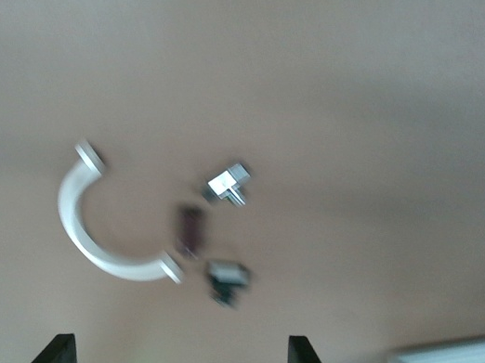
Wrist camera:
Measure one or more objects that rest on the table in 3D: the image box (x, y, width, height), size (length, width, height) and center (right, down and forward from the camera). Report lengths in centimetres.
white curved handle: [58, 140, 124, 143], [21.1, 9.8, 2.0], [-17.0, 5.9, 44.6] cm
silver metal connector: [203, 162, 48, 44], [5.5, 5.0, 1.7], [-1.8, 0.3, 43.2] cm
black plastic part: [177, 206, 28, 53], [6.5, 3.5, 1.8], [-6.5, 6.3, 45.2] cm

